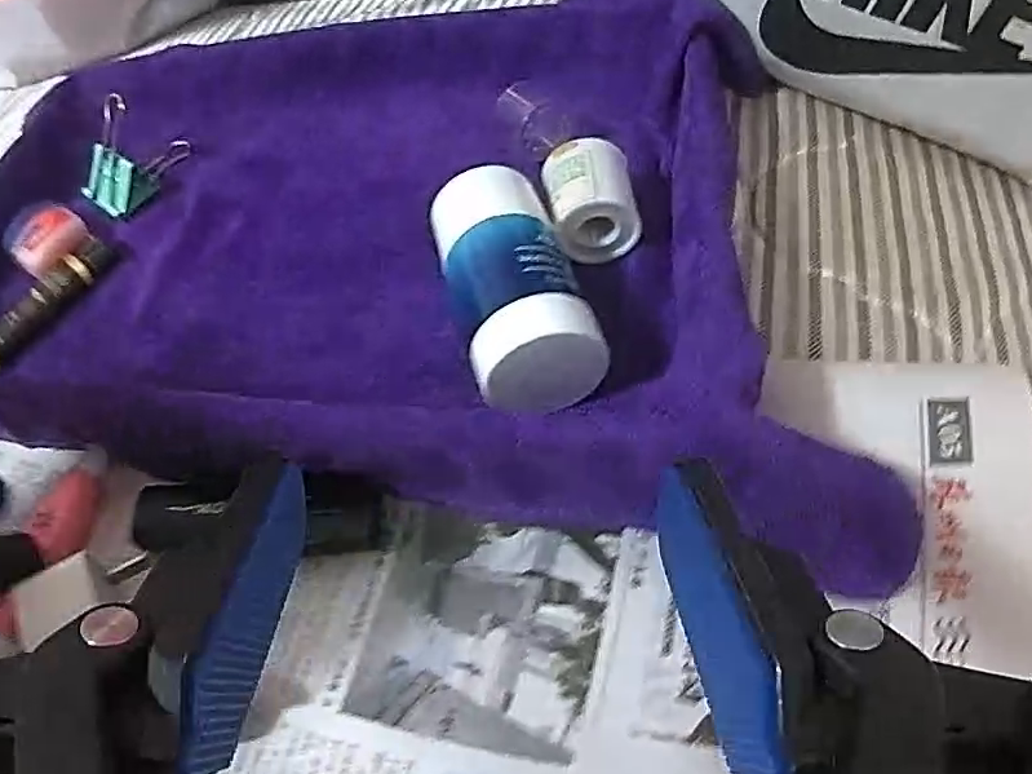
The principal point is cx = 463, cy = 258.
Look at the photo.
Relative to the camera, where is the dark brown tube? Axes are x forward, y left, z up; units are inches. (11.5, 7.2, -0.7)
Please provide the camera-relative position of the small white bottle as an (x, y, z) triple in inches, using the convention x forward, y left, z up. (9.7, -1.3, 0.9)
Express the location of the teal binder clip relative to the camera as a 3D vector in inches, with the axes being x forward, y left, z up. (13.3, 6.6, 1.7)
